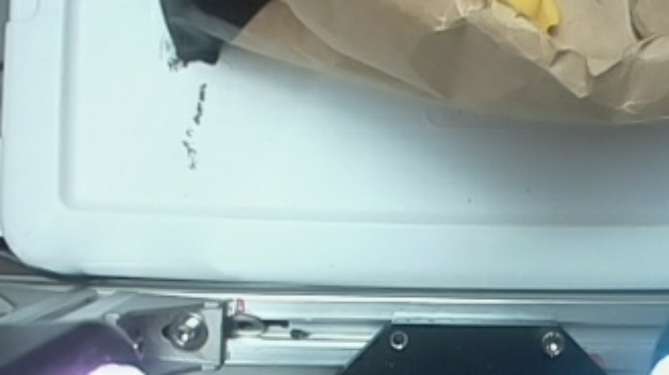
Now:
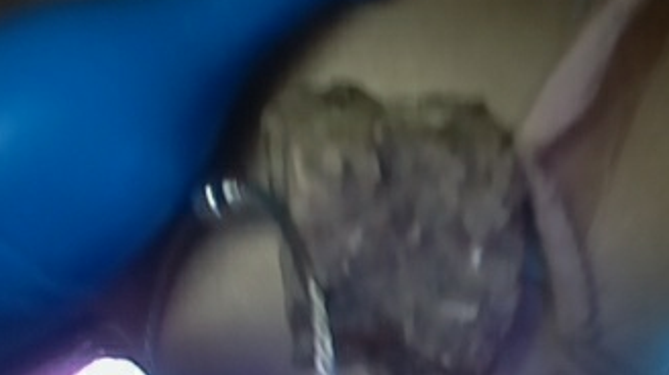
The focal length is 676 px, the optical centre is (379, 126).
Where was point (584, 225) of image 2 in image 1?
out of view
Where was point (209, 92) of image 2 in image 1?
out of view
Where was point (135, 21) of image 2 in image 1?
out of view
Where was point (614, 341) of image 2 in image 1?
out of view
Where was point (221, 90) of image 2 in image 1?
out of view
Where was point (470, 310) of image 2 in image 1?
out of view
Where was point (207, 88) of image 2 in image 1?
out of view
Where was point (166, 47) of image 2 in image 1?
out of view
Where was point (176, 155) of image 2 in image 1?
out of view
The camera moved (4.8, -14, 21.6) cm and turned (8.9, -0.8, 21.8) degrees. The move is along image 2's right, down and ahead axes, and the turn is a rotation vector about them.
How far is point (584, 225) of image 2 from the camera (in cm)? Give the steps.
In image 1: out of view, so can't triangulate
Depth ≈ 8.6 cm
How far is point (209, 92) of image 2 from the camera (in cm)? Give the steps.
In image 1: out of view, so can't triangulate
Depth ≈ 7.7 cm
